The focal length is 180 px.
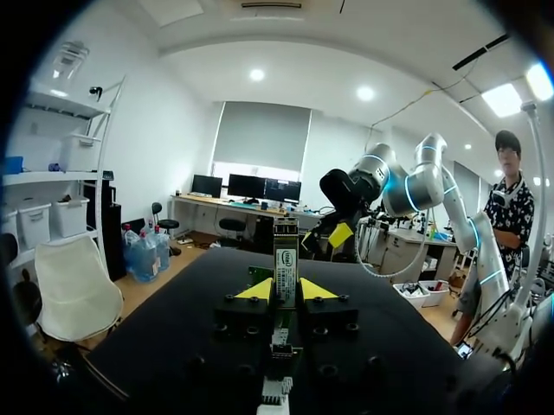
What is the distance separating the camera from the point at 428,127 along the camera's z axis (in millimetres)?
2146

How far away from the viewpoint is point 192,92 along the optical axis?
2.24 meters

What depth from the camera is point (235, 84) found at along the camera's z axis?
221.5cm

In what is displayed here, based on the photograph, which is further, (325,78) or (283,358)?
(325,78)

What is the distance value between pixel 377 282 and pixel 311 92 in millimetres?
2669

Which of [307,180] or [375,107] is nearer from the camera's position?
[375,107]

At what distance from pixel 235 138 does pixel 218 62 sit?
5.015 ft

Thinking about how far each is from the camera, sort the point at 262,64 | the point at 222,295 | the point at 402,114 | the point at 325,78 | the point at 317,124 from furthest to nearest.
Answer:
the point at 317,124
the point at 402,114
the point at 325,78
the point at 262,64
the point at 222,295

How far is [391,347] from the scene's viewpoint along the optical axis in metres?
0.24

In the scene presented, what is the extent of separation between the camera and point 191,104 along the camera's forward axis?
2355 millimetres

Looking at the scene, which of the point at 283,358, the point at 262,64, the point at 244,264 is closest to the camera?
the point at 283,358

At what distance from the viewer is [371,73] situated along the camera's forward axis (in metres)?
1.46

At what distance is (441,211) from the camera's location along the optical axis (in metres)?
2.67

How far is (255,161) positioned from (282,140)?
1.926 ft

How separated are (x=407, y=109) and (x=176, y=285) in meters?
3.08

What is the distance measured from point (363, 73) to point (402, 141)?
6.027 ft

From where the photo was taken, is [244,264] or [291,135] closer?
[244,264]

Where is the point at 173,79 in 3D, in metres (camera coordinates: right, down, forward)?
(-1.577, -1.869, 1.687)

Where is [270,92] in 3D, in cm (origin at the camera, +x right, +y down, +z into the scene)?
(-23.8, -189.9, 246.8)

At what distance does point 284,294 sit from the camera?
4.47 inches

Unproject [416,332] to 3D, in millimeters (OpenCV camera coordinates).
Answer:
(309, 285, 271)

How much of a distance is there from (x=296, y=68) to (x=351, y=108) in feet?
4.02

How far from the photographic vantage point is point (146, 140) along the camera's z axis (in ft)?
5.49
